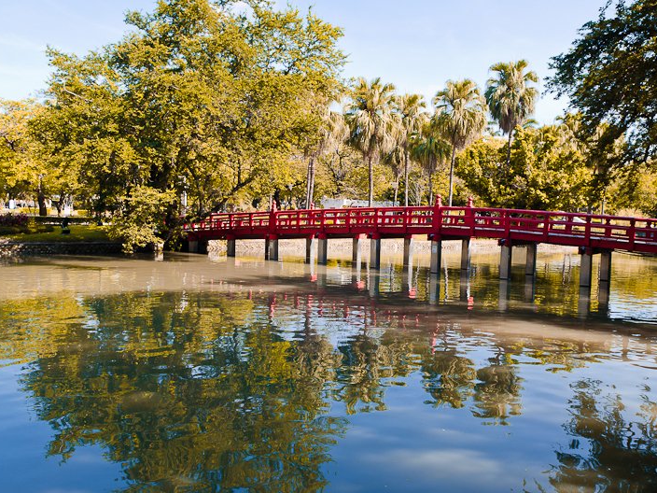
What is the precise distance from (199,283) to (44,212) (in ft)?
104

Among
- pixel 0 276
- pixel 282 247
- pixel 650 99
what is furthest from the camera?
pixel 282 247

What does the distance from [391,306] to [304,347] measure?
718 cm

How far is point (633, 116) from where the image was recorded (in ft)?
69.3

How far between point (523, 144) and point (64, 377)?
152 feet

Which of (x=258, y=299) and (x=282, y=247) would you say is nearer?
(x=258, y=299)

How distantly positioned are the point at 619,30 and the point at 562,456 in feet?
53.7

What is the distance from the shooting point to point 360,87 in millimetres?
52460

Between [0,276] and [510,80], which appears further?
[510,80]

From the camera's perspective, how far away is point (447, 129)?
5030 centimetres

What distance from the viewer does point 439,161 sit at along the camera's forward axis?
55.9m

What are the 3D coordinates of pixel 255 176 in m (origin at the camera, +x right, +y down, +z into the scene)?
(-4.47, -4.30, 37.02)

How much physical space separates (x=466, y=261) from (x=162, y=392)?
24947 millimetres

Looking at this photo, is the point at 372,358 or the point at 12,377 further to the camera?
the point at 372,358

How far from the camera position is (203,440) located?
315 inches

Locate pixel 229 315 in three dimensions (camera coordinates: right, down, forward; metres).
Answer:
(-2.91, 2.01, 17.77)

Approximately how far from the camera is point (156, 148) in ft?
114

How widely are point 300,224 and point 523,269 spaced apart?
548 inches

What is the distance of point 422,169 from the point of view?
69445 millimetres

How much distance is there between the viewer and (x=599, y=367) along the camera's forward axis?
12270 millimetres

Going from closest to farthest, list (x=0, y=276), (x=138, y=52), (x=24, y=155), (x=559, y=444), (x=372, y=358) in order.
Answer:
(x=559, y=444) < (x=372, y=358) < (x=0, y=276) < (x=138, y=52) < (x=24, y=155)

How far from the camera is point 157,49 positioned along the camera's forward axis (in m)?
33.7

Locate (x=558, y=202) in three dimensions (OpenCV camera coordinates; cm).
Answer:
(1944, -375, 5099)
